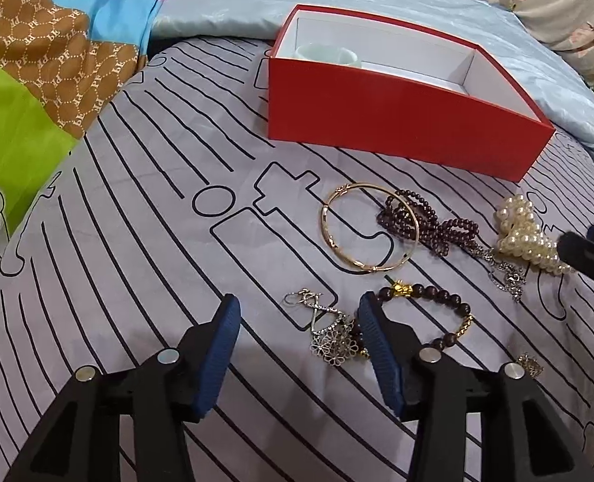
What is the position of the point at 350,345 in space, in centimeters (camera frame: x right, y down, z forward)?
(2.6, 5.1, 13.6)

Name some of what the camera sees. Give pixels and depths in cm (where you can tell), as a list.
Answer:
- thin silver chain (508, 272)
- silver flower pendant (332, 337): 13.9 cm
- gold bangle (370, 229)
- brown bead bracelet (438, 311)
- dark purple bead string (423, 224)

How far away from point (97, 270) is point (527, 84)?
548mm

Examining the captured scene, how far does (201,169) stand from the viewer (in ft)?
0.61

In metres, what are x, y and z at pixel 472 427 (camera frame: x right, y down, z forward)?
(0.093, 0.102, 0.115)

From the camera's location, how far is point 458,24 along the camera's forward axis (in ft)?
1.33

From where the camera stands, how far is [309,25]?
10.62 inches

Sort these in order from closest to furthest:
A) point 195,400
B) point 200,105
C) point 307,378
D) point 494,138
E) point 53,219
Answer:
point 195,400, point 307,378, point 53,219, point 494,138, point 200,105

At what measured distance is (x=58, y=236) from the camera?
14.6 cm

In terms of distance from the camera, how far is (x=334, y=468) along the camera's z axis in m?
0.10

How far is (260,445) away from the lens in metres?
0.11

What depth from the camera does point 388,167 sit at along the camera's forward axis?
7.95 inches

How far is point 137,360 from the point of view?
12.1cm

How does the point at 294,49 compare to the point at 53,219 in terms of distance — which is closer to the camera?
the point at 53,219

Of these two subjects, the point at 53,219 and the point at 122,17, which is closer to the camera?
the point at 53,219

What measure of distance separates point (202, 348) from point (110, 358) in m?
0.08

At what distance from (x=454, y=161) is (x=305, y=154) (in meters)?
0.12

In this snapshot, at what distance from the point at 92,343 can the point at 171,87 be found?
237 mm
